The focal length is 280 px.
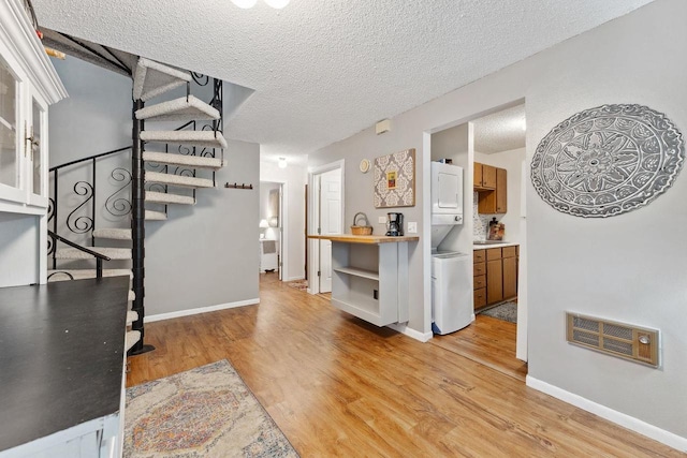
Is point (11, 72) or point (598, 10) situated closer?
point (11, 72)

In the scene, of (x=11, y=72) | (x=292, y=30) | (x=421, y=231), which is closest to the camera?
(x=11, y=72)

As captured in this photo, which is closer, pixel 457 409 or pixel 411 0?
pixel 411 0

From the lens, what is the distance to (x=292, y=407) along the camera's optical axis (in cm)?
183

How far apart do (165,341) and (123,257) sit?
3.00 feet

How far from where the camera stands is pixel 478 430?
64.0 inches

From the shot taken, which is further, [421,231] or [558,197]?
[421,231]

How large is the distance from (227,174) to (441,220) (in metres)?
2.83

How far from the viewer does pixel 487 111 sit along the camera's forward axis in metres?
2.30

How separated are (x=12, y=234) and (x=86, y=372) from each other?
1.50 meters

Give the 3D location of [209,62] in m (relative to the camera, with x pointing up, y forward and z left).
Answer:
(1.22, 2.08, 0.98)

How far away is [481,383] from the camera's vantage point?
6.89 feet

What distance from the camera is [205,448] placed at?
149cm

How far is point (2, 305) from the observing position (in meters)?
1.16

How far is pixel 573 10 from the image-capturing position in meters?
1.59

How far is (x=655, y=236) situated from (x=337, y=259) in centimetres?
271

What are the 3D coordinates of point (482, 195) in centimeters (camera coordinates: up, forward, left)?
(55, 474, -232)

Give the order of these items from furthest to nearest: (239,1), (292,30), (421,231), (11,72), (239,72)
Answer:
(421,231), (239,72), (292,30), (239,1), (11,72)

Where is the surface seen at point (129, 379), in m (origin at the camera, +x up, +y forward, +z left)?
(-1.15, 2.17, 1.63)

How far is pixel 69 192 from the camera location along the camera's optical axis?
2926mm

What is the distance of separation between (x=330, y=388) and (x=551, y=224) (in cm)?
191

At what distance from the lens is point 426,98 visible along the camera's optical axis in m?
2.68

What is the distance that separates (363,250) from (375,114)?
1.57 m
